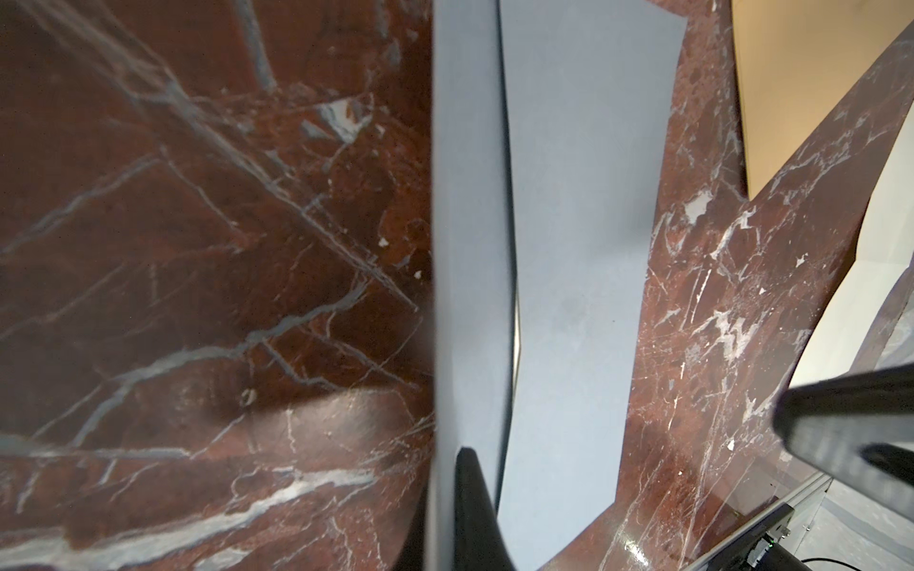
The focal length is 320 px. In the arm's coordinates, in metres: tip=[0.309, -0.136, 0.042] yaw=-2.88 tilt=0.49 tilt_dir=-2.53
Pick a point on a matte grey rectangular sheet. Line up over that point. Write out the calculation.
Matte grey rectangular sheet: at (591, 54)
Going straight down, the gripper lands at: (418, 402)
Error right in the picture: about 0.067 m
Error up in the picture: about 0.115 m
Picture right, in the arm's axes = (cos(yaw), sin(yaw)) = (cos(-2.88), sin(-2.88)) = (-0.966, -0.259)
Picture up, in the arm's axes = (-sin(yaw), cos(yaw)) = (0.259, -0.966)
Move = error right * picture right + error up * picture up = 0.067 * (-0.966, -0.259) + 0.115 * (0.259, -0.966) = (-0.035, -0.128) m
Target = tip + move = (0.309, -0.136) + (-0.035, -0.128) = (0.274, -0.264) m
Length of the move = sqrt((-0.035)^2 + (-0.128)^2) = 0.133 m
Lined up already (within 0.02 m)? 0.133 >= 0.02, so no
